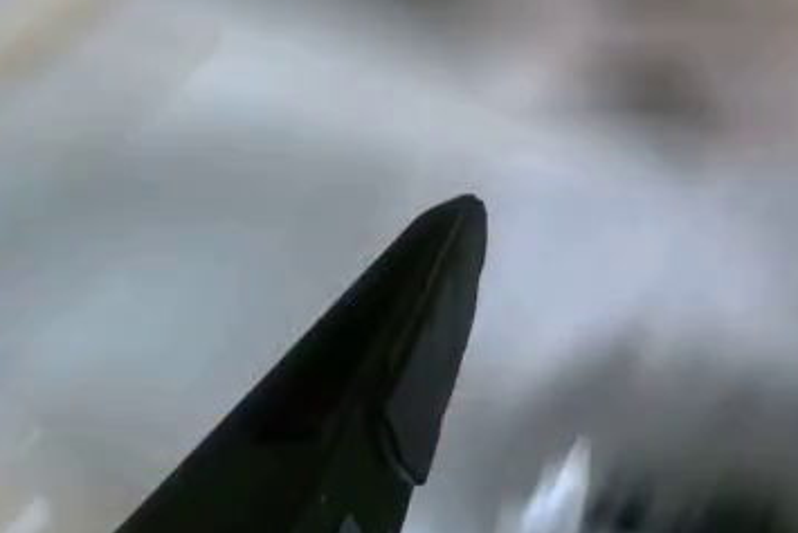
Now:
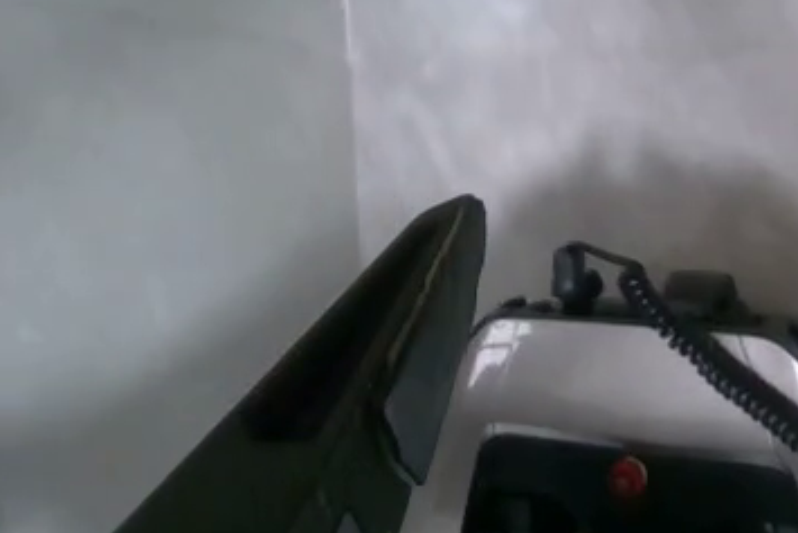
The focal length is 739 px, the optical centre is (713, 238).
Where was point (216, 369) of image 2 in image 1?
out of view
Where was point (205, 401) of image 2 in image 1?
out of view
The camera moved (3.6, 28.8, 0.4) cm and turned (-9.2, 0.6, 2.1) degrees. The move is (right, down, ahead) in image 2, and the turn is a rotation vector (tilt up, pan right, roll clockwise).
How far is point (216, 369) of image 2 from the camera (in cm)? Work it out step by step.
In image 1: out of view, so can't triangulate
Depth by eye ≈ 75.4 cm
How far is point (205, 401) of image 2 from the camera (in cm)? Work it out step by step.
In image 1: out of view, so can't triangulate
Depth by eye ≈ 74.6 cm
